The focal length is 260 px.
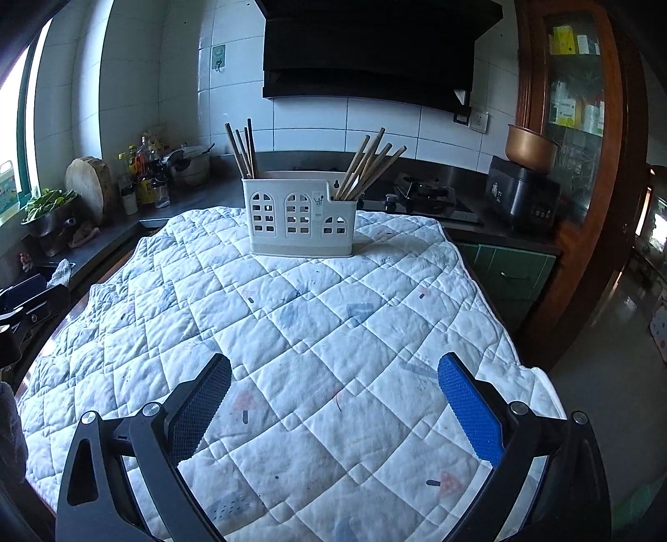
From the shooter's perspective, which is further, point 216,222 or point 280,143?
point 280,143

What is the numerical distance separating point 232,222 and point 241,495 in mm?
567

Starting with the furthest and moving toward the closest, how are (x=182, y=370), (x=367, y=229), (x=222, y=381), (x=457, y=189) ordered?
1. (x=457, y=189)
2. (x=367, y=229)
3. (x=182, y=370)
4. (x=222, y=381)

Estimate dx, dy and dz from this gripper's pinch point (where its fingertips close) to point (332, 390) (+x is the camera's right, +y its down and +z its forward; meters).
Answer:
(-0.001, 0.072, 0.117)

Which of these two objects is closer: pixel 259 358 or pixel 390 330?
pixel 259 358

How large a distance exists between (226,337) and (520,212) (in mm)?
944

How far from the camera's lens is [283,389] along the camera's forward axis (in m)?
0.242

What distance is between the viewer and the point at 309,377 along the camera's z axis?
0.257 metres

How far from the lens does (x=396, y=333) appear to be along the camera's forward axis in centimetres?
31.5

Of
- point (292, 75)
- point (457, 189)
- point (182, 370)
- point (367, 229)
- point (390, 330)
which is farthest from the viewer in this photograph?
point (457, 189)

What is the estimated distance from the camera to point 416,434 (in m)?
0.205

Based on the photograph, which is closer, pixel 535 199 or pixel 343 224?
pixel 343 224

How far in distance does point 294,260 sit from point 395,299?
0.616 ft

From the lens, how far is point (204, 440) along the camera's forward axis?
0.606ft

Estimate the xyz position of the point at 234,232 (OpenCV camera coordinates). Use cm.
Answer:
(-21.7, -11.3, 53.2)

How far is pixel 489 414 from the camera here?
6.2cm

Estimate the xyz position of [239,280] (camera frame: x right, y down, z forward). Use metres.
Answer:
(-0.148, -0.005, 0.390)

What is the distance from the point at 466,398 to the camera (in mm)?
78

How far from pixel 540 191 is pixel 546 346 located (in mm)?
660

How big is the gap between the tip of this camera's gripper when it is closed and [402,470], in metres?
0.148

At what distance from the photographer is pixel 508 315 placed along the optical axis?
864mm

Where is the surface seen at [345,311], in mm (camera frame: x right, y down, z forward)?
(18, 37, 346)

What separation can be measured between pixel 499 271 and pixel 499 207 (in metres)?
0.254

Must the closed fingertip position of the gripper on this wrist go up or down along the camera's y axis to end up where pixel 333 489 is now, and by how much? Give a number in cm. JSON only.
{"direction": "down", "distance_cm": 13.3}

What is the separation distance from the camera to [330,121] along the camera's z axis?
0.970 m

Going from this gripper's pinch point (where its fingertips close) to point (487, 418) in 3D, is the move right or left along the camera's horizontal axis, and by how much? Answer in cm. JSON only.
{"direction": "right", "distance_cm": 4.8}
